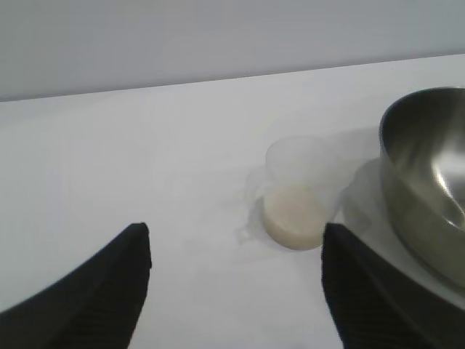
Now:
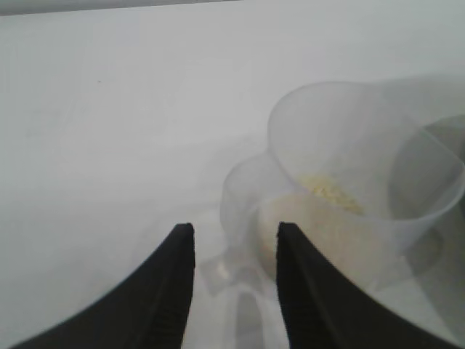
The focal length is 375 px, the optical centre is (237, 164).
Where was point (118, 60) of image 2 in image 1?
[181, 119]
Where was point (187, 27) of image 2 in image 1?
[225, 95]
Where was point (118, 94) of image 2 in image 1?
[183, 140]
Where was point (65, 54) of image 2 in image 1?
[149, 115]
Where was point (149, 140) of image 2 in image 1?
[203, 168]
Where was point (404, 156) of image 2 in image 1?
[361, 178]
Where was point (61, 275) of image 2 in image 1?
[160, 237]
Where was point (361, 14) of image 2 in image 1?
[346, 82]
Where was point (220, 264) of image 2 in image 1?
[244, 234]
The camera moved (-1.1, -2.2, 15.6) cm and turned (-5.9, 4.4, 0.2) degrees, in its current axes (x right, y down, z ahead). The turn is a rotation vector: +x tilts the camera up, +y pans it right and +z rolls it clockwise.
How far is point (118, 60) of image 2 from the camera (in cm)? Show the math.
Same point in image 1: (181, 119)
Lens distortion: small
Corrected for the turn = (181, 119) rotated by (5.9, -4.4, -0.2) degrees = (150, 78)
Parallax in x = 150 − 118 = 32 px
Pixels from centre = 150 − 237 = -87 px
Depth = (focal length × move right − pixels from centre × move ahead) ÷ parallax = (375 × (-1.1) − (-87) × 15.6) ÷ 32 = (-412.5 − (-1357.2)) ÷ 32 = 944.7 ÷ 32 = 29.5 cm
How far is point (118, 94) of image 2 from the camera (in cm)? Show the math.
Same point in image 1: (183, 140)
Lens distortion: small
Corrected for the turn = (183, 140) rotated by (5.9, -4.4, -0.2) degrees = (152, 100)
Parallax in x = 152 − 118 = 34 px
Pixels from centre = 152 − 237 = -85 px
Depth = (focal length × move right − pixels from centre × move ahead) ÷ parallax = (375 × (-1.1) − (-85) × 15.6) ÷ 34 = (-412.5 − (-1326)) ÷ 34 = 913.5 ÷ 34 = 26.9 cm
